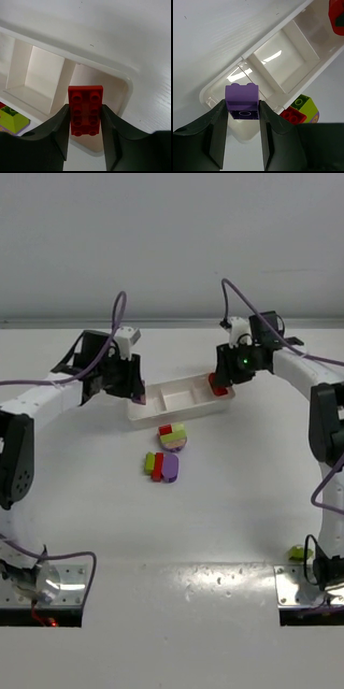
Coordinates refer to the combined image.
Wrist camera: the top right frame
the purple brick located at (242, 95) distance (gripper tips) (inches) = 0.8
